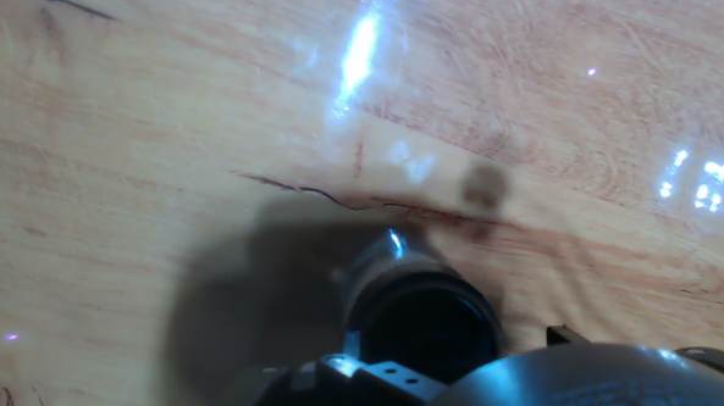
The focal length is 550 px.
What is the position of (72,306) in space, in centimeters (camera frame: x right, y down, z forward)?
(-17.0, 6.1, 32.4)

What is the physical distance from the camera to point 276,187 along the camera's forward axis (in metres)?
0.321

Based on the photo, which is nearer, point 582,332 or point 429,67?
point 429,67

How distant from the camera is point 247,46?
31.0 centimetres

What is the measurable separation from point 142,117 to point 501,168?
0.208 m

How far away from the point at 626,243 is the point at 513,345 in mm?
93

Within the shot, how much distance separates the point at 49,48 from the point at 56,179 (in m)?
0.072

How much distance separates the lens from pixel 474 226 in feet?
1.087

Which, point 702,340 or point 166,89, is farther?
point 702,340

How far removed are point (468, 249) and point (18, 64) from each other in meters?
0.275

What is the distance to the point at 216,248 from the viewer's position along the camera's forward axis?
12.76 inches

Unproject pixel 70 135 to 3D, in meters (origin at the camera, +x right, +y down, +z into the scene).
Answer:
(-0.164, -0.038, 0.311)

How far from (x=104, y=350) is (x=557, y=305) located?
0.903 feet

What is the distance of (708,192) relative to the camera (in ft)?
1.103

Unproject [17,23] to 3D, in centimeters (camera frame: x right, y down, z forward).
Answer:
(-18.7, -9.8, 30.1)

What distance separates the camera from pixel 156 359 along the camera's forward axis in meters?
0.331

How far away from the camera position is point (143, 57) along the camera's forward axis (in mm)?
308

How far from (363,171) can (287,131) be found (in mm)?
49

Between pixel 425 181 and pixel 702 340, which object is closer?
pixel 425 181

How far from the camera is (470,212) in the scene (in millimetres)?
330

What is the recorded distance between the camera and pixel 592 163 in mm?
330
